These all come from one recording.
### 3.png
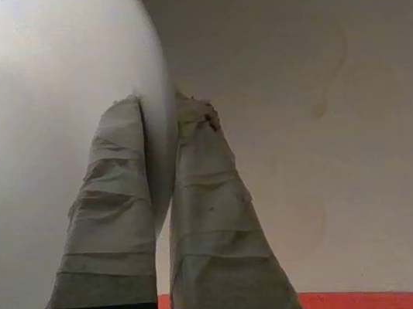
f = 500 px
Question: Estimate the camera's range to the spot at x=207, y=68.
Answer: 19.5 cm

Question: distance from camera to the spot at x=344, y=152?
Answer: 20.5 cm

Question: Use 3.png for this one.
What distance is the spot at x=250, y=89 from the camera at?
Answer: 19.8 cm

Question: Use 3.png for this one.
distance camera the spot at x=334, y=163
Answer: 20.4 cm

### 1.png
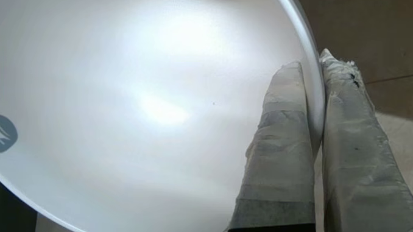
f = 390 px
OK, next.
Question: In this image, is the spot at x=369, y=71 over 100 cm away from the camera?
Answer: nope

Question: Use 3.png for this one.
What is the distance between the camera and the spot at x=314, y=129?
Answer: 20.3 cm

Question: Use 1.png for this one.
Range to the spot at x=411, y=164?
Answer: 69.3 cm

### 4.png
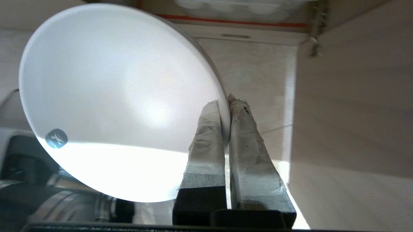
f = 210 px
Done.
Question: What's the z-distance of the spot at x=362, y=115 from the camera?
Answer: 31.0 cm

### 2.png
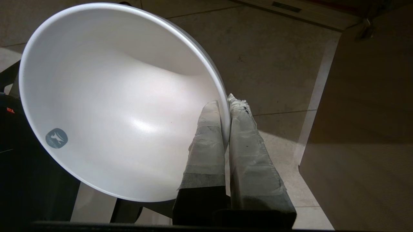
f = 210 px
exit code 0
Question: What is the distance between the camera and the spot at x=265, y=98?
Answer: 70.5 cm

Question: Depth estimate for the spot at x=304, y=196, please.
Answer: 76.2 cm

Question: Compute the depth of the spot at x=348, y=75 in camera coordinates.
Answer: 50.2 cm

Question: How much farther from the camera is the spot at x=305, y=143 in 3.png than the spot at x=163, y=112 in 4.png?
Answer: 8.4 cm

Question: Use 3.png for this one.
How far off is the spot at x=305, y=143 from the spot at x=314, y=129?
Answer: 0.6 cm

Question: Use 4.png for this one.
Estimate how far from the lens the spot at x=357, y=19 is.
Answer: 33.8 cm

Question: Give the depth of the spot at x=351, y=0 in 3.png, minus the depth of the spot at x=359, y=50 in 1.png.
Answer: -45.3 cm

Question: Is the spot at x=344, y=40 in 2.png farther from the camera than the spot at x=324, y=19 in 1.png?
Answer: nope

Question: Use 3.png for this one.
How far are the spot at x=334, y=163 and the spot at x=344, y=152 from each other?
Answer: 0.6 cm

